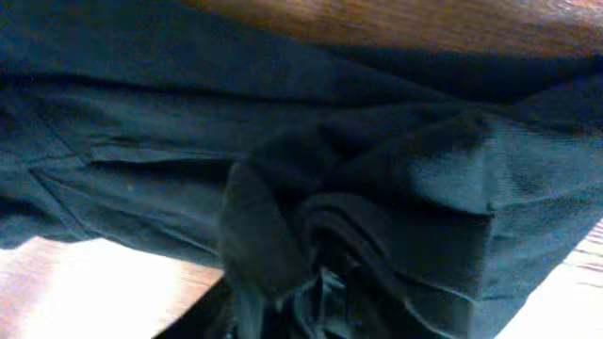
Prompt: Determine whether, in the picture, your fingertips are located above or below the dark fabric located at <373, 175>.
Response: below

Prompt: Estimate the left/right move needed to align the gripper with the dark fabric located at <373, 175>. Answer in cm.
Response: right 2.6 cm

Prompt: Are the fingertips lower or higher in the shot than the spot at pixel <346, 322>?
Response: higher

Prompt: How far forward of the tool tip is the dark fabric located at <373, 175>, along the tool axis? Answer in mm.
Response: around 23 mm

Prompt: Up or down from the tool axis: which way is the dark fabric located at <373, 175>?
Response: up

